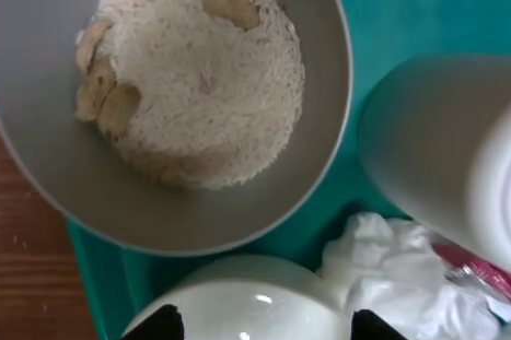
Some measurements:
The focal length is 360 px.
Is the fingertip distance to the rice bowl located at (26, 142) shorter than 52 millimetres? No
